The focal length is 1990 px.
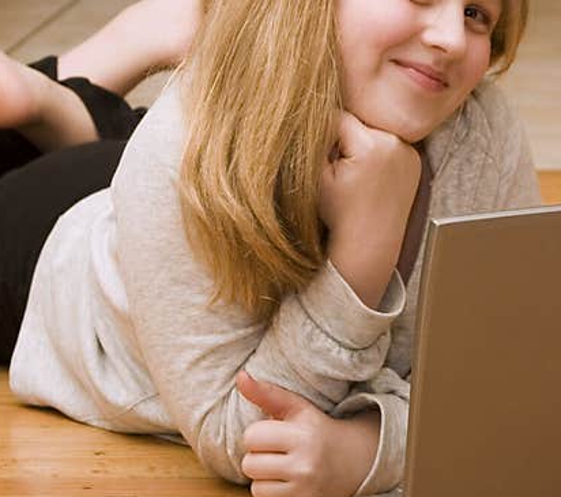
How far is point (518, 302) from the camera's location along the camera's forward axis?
102cm

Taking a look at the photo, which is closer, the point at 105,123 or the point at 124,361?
the point at 124,361

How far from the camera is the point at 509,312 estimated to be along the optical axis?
102cm

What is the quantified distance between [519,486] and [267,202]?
0.29 m

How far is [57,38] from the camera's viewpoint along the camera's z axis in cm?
333

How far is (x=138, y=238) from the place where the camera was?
133 centimetres

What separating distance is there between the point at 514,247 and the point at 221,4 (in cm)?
42

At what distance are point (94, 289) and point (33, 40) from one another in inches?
75.2

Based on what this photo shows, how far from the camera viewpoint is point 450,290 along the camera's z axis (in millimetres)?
996

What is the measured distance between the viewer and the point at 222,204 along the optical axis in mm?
1267

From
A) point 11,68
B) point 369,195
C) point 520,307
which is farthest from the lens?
point 11,68

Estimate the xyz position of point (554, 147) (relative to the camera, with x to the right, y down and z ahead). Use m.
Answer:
(0.35, -0.13, 2.54)

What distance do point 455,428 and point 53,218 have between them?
678 mm

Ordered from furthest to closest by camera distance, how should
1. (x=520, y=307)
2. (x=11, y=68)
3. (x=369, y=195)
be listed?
(x=11, y=68)
(x=369, y=195)
(x=520, y=307)

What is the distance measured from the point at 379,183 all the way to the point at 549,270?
0.27 meters

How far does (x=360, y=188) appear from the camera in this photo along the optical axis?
1268 millimetres

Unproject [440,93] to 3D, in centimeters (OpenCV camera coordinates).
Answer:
(11, -10, 130)

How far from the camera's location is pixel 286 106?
1.28 meters

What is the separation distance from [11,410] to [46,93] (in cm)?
34

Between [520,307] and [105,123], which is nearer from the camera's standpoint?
[520,307]

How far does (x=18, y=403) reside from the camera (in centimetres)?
159

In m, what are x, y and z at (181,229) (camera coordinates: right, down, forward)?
(-0.06, -0.01, 1.31)

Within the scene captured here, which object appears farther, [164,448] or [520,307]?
[164,448]
